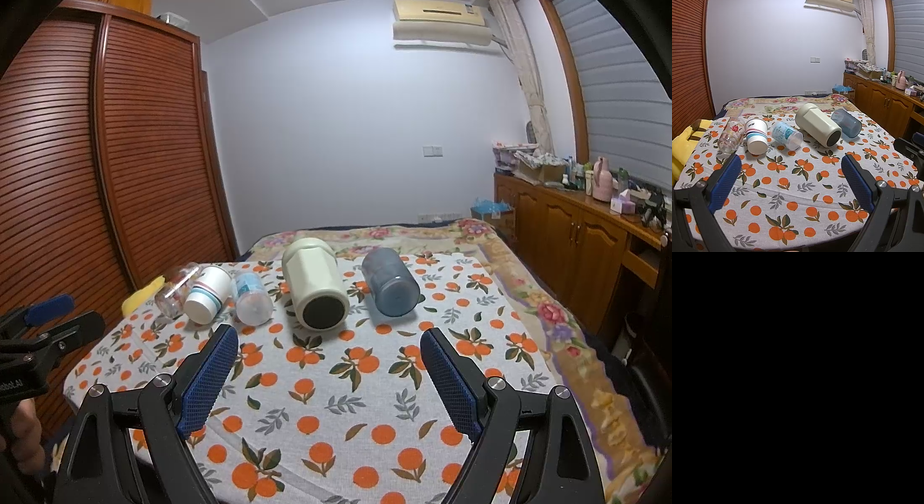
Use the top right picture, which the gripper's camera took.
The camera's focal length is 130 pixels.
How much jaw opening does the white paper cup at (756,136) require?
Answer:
5.7 cm
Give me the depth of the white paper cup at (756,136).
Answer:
32.0 cm
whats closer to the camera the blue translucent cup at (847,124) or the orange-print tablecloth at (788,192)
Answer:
the orange-print tablecloth
